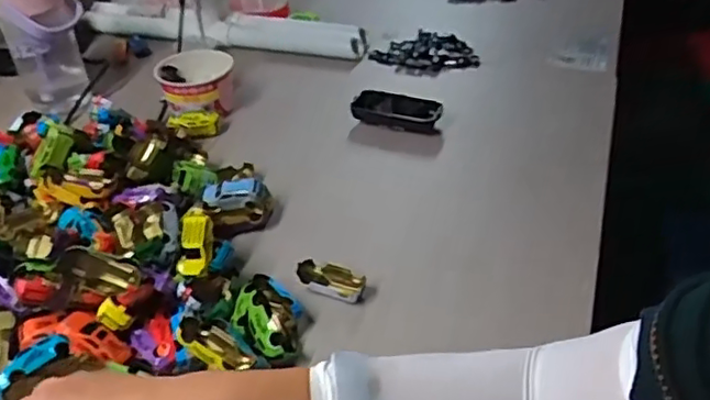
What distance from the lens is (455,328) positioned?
1.959ft

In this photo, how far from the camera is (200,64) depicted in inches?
33.40

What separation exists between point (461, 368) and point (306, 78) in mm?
548

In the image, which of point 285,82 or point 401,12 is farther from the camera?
point 401,12

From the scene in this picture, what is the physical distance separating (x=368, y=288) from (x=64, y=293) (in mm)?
252

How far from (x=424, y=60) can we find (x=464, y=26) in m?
0.14

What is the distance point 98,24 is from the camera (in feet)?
3.47

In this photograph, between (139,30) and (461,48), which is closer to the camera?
(461,48)

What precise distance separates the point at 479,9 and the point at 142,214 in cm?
55.6

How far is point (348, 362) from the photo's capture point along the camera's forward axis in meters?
0.41

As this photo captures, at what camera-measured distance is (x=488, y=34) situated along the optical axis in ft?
3.32

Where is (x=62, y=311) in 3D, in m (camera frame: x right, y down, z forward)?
(-0.241, 0.092, 0.553)

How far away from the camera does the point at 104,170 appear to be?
0.67 m

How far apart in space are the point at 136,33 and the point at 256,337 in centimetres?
65.5

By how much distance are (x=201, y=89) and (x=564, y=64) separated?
44.0 cm

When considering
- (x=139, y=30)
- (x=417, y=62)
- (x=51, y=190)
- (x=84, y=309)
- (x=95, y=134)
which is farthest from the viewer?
(x=139, y=30)

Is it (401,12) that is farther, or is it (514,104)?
(401,12)

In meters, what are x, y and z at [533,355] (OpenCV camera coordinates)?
(0.112, 0.097, 0.420)

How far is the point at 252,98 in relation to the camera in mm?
880

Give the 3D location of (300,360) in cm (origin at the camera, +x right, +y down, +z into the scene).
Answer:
(-4.4, 13.1, 54.5)

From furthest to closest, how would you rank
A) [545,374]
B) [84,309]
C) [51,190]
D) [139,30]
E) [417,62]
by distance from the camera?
1. [139,30]
2. [417,62]
3. [51,190]
4. [84,309]
5. [545,374]

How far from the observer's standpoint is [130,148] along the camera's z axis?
0.76m

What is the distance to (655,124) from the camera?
4.039 feet
